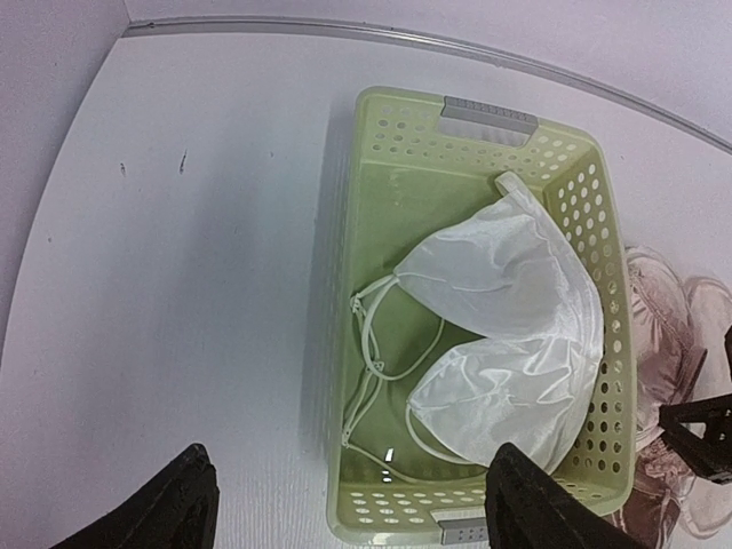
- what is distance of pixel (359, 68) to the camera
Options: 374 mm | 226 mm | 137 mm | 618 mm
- 374 mm
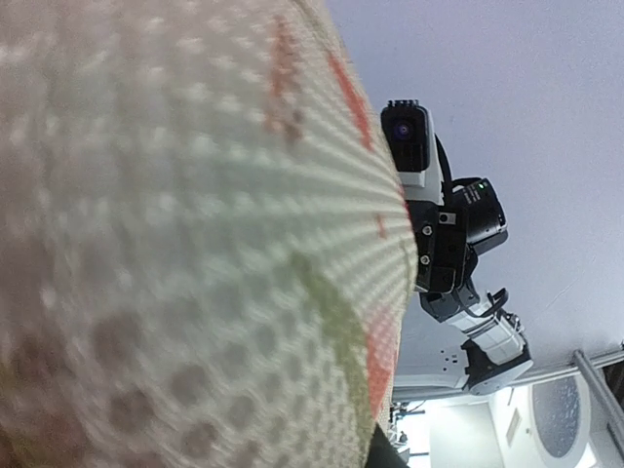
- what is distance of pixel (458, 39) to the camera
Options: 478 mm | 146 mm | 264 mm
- 478 mm
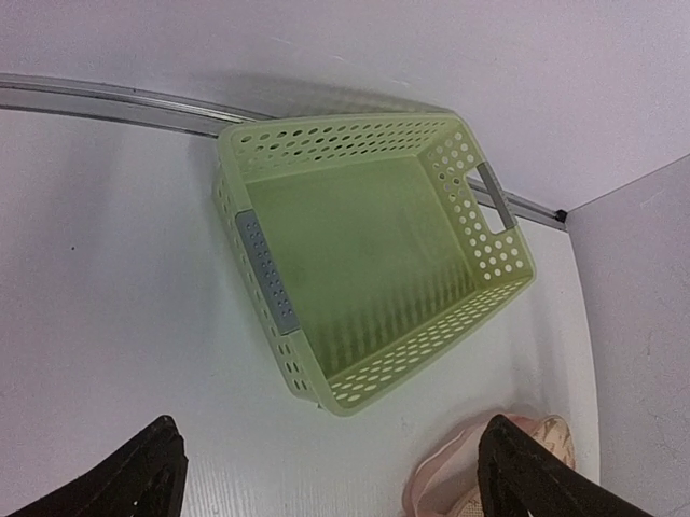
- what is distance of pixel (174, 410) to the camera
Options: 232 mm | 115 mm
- 232 mm
